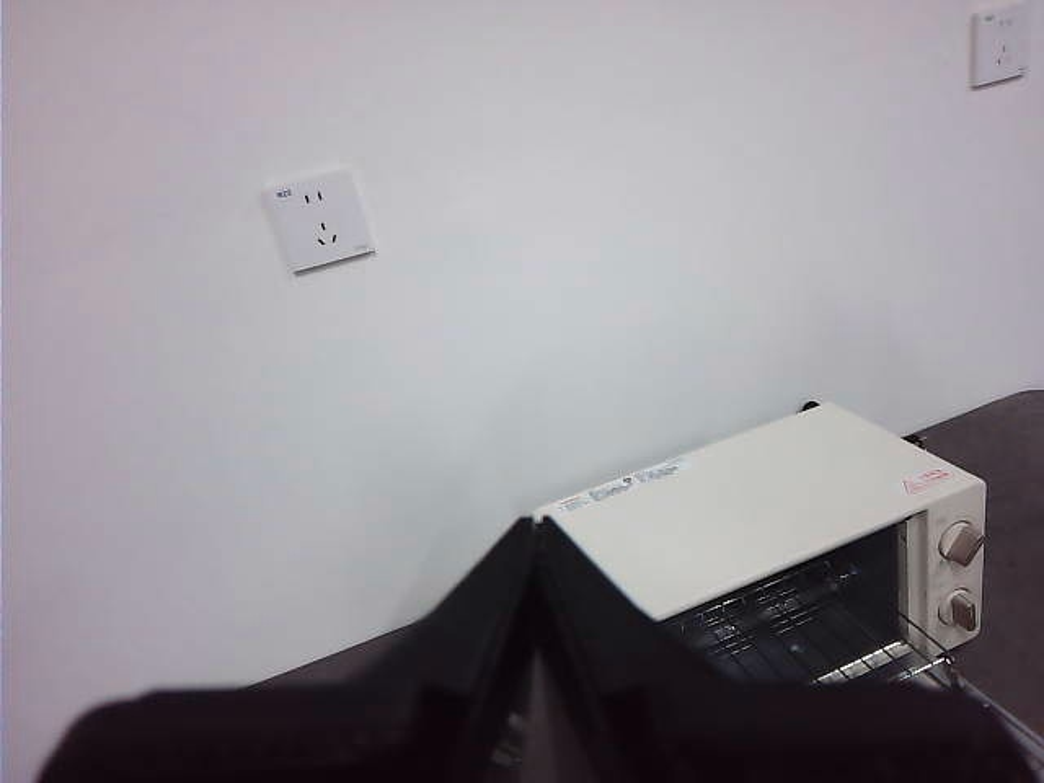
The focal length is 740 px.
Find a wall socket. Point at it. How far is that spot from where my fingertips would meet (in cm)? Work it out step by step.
Where the fingertips would meet: pixel (540, 570), depth ≈ 12.3 cm
Wall socket: pixel (317, 216), depth ≈ 75.8 cm
Forward = object depth - fingertip depth = 75.8 - 12.3 = 63.5 cm
Right of the fingertips ≈ -22.3 cm
Down from the fingertips ≈ -21.0 cm
Distance = √(forward² + right² + down²) = √(63.5² + (-22.3)² + (-21.0)²) = 70.5 cm
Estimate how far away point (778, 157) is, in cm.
89.3
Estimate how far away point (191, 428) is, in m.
0.79
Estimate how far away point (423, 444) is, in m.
0.87
